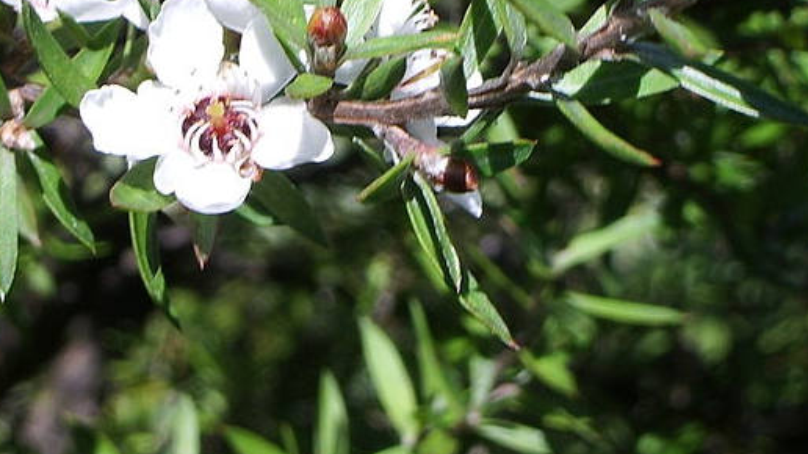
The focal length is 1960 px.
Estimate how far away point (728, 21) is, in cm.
23.3
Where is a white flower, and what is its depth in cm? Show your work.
Pixel: (202, 113)
Opposite edges: (90, 91), (324, 160)
Apparent span = √((324 - 90)² + (160 - 91)²) = 244 px
Real span ≈ 1.8 cm
Depth = focal length · real span / apparent span = 1960 · 1.8 / 244 = 14.5 cm
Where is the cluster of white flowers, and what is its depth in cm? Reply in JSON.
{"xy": [185, 35], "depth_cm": 14.4}
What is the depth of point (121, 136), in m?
0.143
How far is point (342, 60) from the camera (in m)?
0.142
